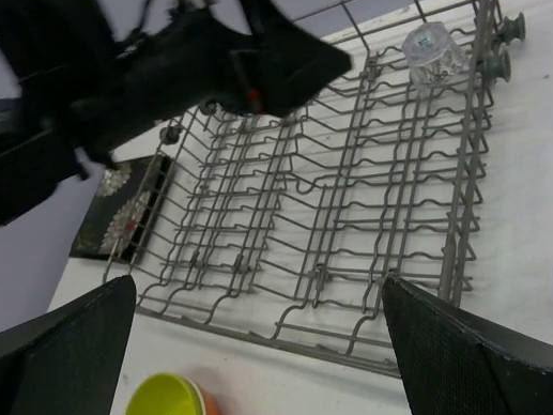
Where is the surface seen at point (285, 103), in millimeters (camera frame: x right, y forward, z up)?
(6, 315, 77)

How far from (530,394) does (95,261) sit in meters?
0.796

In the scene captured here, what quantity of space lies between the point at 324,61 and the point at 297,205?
241 millimetres

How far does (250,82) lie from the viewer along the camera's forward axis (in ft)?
1.019

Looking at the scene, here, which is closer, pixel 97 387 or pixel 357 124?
pixel 97 387

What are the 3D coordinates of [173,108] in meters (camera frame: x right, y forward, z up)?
(-0.077, 0.312, 0.074)

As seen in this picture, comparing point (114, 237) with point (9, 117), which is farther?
point (114, 237)

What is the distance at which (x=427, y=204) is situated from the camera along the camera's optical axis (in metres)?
0.439

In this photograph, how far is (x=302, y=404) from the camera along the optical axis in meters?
0.415

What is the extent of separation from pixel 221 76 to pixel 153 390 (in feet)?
1.157

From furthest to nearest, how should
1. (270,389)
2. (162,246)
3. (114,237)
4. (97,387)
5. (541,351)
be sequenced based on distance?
(114,237)
(162,246)
(270,389)
(97,387)
(541,351)

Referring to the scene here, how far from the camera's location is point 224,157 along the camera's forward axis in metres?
0.682

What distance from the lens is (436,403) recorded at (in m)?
0.103

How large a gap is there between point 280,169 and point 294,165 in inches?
0.91

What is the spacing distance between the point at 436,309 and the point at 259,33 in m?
0.236

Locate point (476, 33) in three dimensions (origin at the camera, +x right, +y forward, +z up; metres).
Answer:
(0.182, 0.392, 0.158)

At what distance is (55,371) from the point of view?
0.088 meters

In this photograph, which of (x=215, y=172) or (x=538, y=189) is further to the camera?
(x=215, y=172)

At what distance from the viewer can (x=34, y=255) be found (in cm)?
82.7

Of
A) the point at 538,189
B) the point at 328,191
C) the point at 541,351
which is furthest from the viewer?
the point at 328,191

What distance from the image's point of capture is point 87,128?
280mm

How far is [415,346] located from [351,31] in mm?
622

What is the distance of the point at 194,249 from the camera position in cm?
61.6
